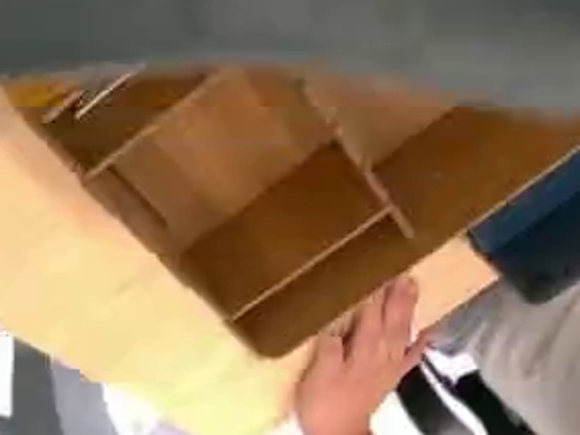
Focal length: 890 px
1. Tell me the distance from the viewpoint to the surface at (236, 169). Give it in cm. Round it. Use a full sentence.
Along the camera's viewing axis, the surface at (236, 169) is 46 centimetres out.
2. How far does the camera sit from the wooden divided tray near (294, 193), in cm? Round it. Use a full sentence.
The depth of the wooden divided tray near (294, 193) is 46 centimetres.
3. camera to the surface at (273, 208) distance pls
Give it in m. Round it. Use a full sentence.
The distance from the camera to the surface at (273, 208) is 0.46 metres.
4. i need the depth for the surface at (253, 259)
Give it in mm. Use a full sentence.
The surface at (253, 259) is at a depth of 452 millimetres.
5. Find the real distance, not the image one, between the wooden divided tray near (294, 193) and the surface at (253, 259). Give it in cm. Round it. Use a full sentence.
The actual distance between the wooden divided tray near (294, 193) and the surface at (253, 259) is close to 4 centimetres.
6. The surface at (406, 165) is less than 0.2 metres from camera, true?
nope
